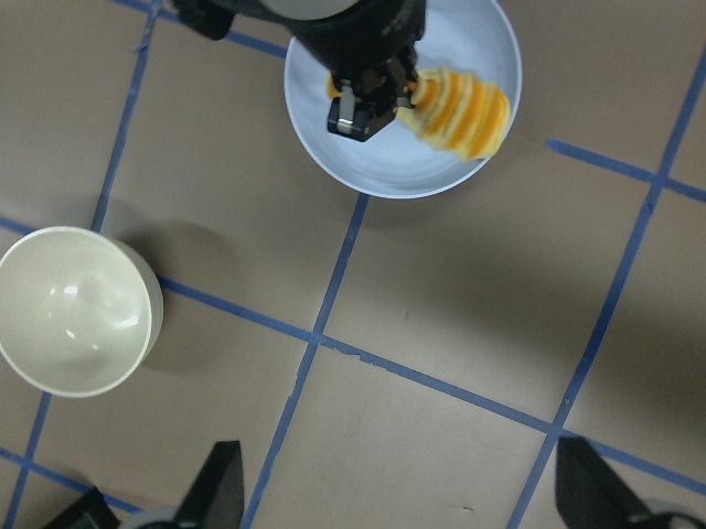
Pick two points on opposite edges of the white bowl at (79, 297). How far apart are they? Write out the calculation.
Physical size ≈ 14.6 cm
Edges: (81, 229), (81, 396)
Size in pixels = 396 - 229 = 167 px
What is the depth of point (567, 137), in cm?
44.8
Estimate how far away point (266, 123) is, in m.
0.474
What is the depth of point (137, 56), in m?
0.480
